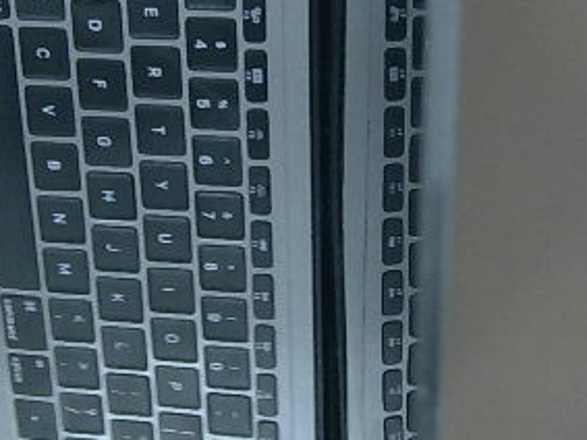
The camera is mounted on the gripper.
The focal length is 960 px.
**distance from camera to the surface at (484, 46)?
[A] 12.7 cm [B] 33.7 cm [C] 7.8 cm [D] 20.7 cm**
[B]

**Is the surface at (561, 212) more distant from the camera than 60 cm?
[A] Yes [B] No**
[B]

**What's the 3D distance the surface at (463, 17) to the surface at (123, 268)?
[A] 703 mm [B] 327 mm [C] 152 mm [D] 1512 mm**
[C]

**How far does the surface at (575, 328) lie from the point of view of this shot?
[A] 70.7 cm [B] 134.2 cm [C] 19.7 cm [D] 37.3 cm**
[D]

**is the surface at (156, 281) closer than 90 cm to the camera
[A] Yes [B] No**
[A]

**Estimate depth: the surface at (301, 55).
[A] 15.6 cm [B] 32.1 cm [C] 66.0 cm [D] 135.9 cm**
[B]

